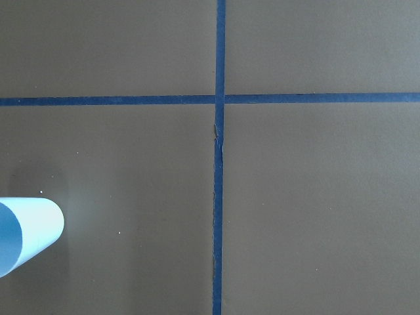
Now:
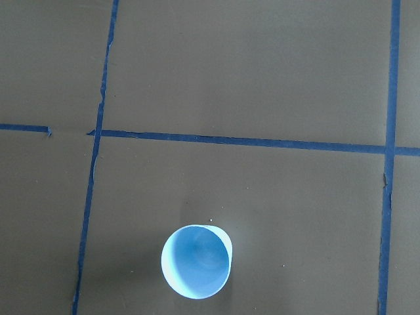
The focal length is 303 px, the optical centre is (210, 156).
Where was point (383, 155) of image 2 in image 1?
[213, 105]
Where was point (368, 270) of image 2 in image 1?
[203, 228]
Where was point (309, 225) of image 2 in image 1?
[143, 187]
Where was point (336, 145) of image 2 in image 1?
[166, 97]
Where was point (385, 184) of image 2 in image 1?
[216, 136]
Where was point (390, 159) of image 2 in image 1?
[220, 108]
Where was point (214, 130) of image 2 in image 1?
[37, 91]
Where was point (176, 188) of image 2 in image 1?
[2, 159]
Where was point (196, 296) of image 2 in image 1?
out of view
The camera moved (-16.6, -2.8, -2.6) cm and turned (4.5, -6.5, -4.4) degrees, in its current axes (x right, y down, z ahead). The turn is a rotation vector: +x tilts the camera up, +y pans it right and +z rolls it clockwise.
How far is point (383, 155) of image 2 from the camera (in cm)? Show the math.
Match in image 1: (213, 105)
Lens distortion: small
Without the rotation = (213, 105) rotated by (-4.5, 6.5, 4.4) degrees = (250, 131)
Shift in x = 250 − 383 = -133 px
Pixels from centre = 250 − 210 = 40 px
Depth = (focal length × move right − pixels from centre × move ahead) / shift = (303 × (-16.6) − 40 × (-2.6)) / (-133) = (-5029.8 − (-104)) / (-133) = -4925.8 / (-133) = 37.0 cm
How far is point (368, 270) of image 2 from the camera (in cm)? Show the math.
Match in image 1: (203, 228)
Lens distortion: small
Without the rotation = (203, 228) rotated by (-4.5, 6.5, 4.4) degrees = (231, 254)
Shift in x = 231 − 368 = -137 px
Pixels from centre = 231 − 210 = 21 px
Depth = (focal length × move right − pixels from centre × move ahead) / shift = (303 × (-16.6) − 21 × (-2.6)) / (-137) = (-5029.8 − (-54.6)) / (-137) = -4975.2 / (-137) = 36.3 cm
